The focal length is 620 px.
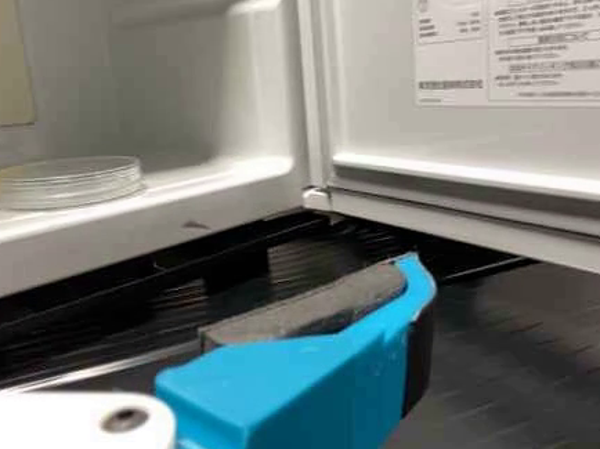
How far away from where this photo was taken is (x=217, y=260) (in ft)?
1.465

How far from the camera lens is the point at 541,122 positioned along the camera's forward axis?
0.313 meters

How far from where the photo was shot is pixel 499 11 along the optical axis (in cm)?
31.7

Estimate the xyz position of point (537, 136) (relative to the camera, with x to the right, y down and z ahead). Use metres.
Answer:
(0.123, -0.046, 0.318)

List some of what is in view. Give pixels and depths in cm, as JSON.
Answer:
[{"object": "incubator", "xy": [169, 49], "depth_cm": 57.4}, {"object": "petri dish", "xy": [65, 180], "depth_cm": 40.0}]

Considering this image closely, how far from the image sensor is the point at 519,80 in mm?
319

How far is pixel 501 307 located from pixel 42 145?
47.0 cm

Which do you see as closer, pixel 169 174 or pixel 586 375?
pixel 586 375

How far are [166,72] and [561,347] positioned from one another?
0.426 metres

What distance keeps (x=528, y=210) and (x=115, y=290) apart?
0.254 meters

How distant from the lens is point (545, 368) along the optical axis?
0.993ft

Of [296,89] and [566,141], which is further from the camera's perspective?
[296,89]

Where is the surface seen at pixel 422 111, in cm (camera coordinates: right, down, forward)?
(7.6, -7.1, 38.2)

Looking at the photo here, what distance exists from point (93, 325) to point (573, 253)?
0.297 metres

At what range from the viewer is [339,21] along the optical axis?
16.76 inches

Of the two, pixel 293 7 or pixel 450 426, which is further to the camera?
pixel 293 7

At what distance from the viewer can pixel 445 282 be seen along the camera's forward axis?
42.4 cm

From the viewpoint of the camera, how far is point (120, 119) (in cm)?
66.8
